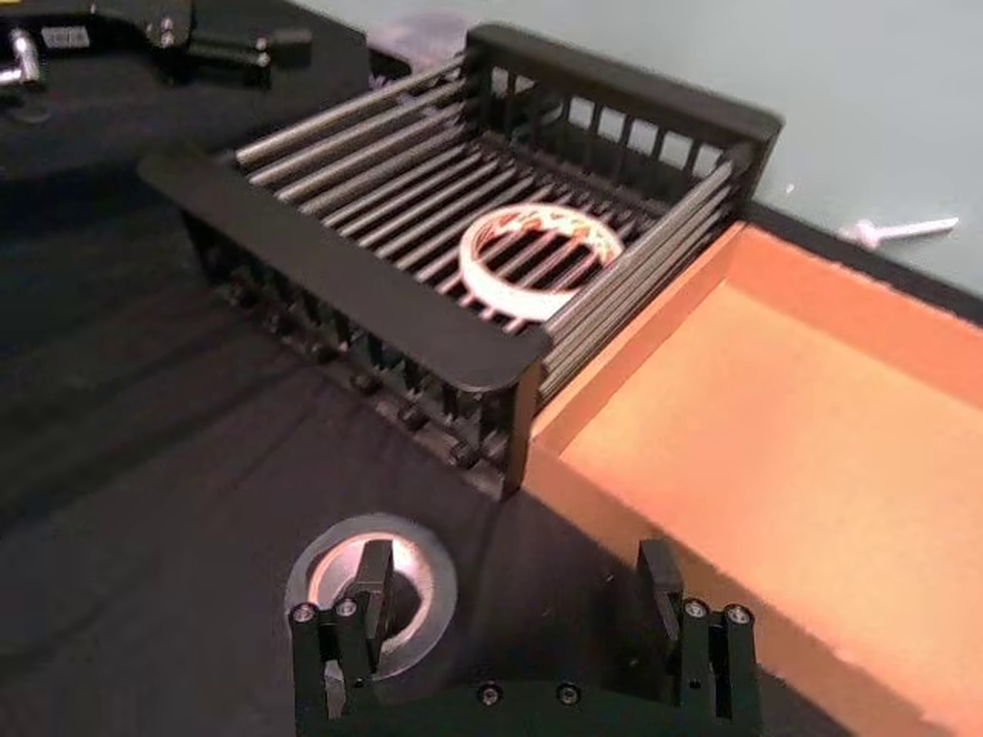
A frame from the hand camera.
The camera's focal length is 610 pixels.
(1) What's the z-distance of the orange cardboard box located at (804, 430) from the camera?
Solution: 29.4 cm.
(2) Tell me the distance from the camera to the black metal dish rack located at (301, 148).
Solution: 38.3 cm.
